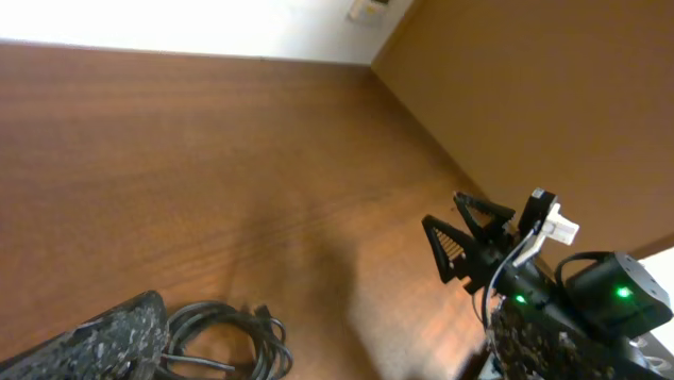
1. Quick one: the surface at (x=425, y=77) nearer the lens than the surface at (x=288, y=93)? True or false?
False
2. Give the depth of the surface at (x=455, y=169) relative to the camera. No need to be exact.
97 cm
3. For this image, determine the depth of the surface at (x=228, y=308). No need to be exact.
39 cm
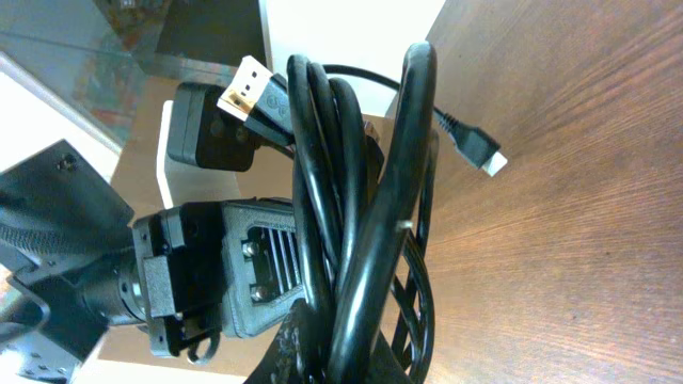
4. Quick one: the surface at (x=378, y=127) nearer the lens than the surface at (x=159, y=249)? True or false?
False
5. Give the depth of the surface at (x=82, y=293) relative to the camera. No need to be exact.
22 cm
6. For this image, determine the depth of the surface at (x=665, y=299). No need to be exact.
19 cm
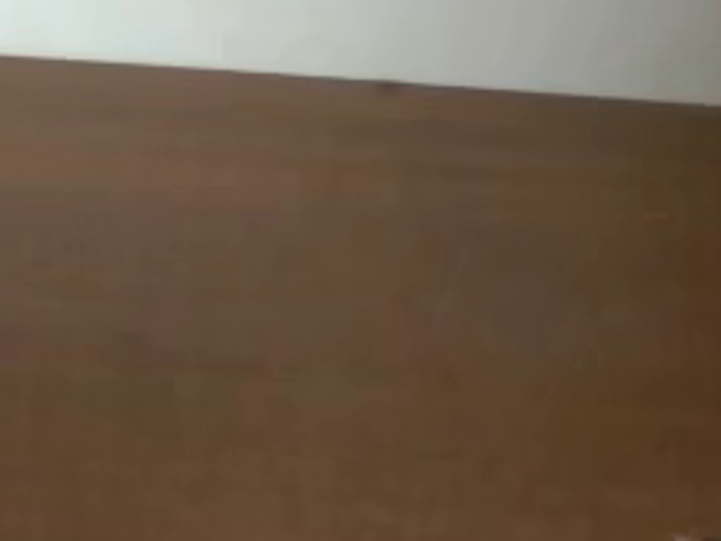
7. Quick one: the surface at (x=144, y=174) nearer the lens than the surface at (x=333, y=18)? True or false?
True
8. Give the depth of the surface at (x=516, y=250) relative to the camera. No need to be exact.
50 cm
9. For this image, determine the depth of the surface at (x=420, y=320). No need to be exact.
44 cm
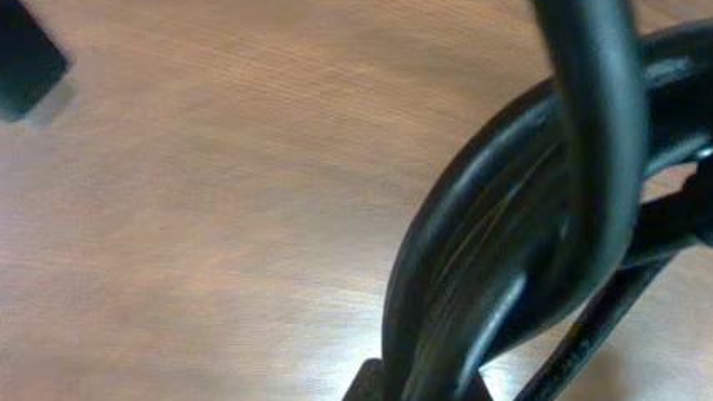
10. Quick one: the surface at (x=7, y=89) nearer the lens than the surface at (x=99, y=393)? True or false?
True
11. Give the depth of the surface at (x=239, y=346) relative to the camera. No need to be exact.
26 cm
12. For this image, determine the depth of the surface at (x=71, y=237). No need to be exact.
24 cm
